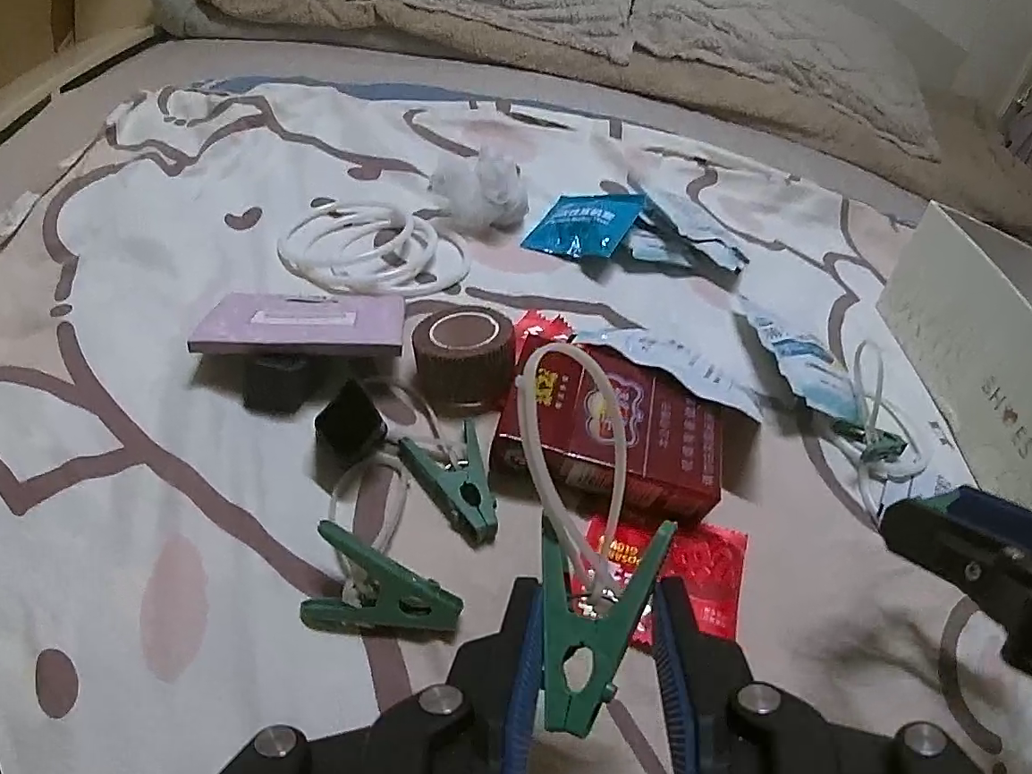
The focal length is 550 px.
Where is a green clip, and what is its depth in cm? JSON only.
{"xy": [571, 713], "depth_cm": 11.0}
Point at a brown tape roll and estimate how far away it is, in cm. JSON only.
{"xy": [462, 345], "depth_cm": 21.2}
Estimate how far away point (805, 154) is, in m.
0.746
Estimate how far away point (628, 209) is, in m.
0.325
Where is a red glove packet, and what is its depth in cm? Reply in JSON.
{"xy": [706, 556], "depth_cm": 21.1}
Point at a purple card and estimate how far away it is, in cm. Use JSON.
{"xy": [328, 326], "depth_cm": 20.9}
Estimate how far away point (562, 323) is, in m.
0.265
